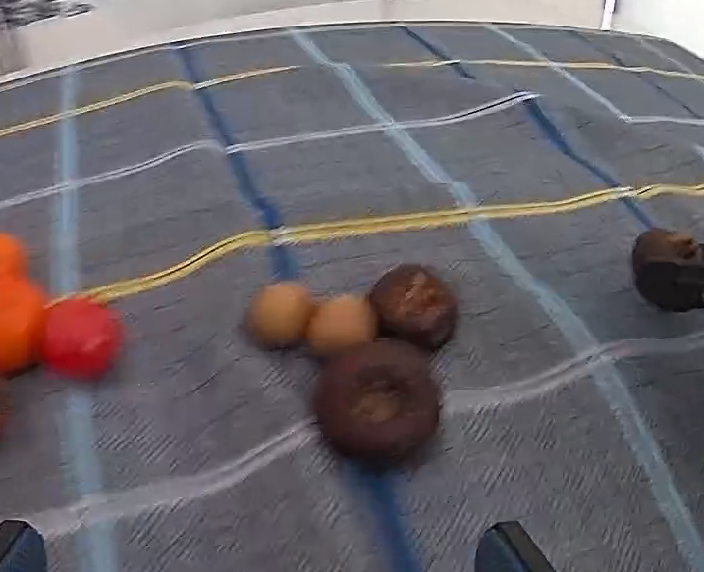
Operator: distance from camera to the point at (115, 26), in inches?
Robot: around 24.3 inches
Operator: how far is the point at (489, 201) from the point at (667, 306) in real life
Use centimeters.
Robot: around 11.1 centimeters
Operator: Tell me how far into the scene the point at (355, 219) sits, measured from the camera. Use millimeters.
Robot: around 286 millimeters
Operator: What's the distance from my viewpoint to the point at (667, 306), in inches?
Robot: around 9.0 inches
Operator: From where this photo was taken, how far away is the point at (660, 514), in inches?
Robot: around 6.9 inches
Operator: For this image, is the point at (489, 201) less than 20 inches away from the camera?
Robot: yes
